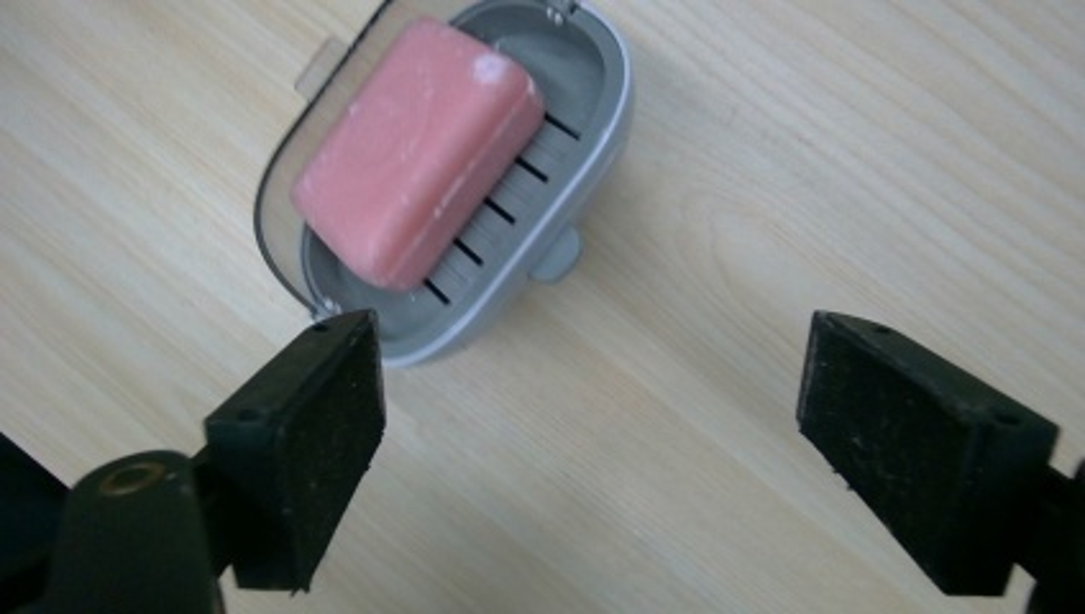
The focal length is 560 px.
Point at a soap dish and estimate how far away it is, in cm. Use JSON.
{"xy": [518, 241], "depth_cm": 17.7}
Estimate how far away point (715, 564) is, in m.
0.221
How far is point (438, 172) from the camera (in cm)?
15.9
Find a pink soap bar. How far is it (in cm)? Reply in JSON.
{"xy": [438, 121], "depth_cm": 15.9}
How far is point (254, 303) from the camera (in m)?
0.228
